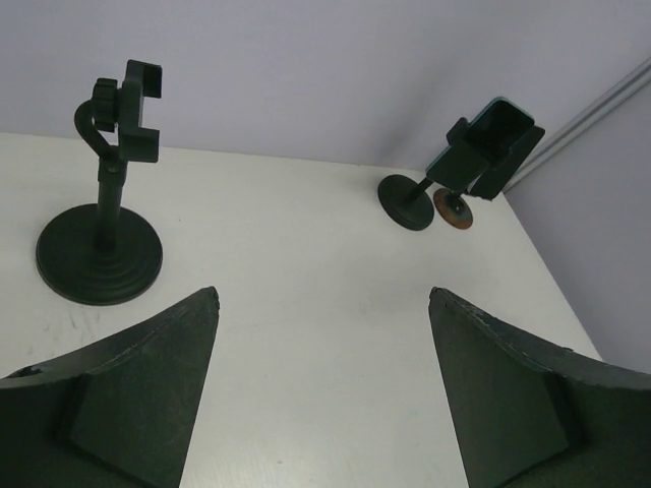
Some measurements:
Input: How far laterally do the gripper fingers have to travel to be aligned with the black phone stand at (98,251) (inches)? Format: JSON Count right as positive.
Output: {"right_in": -8.8}
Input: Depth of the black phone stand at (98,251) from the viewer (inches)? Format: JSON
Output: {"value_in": 15.3}
